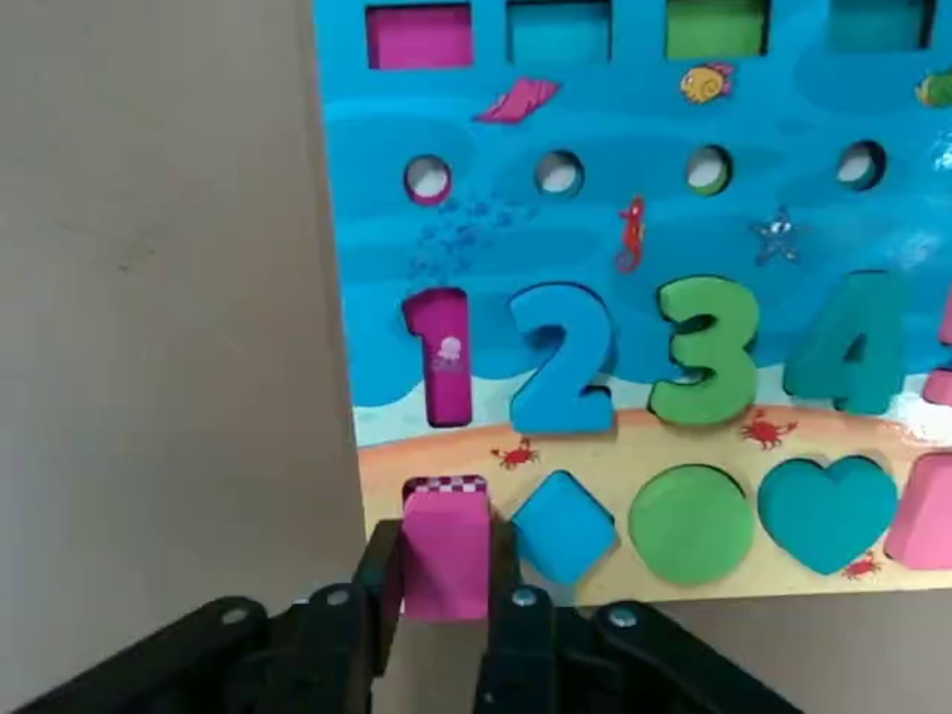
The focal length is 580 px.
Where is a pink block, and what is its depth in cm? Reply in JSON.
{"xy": [448, 536], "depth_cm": 15.0}
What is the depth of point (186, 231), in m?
0.153
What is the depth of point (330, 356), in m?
0.162
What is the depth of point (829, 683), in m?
0.191
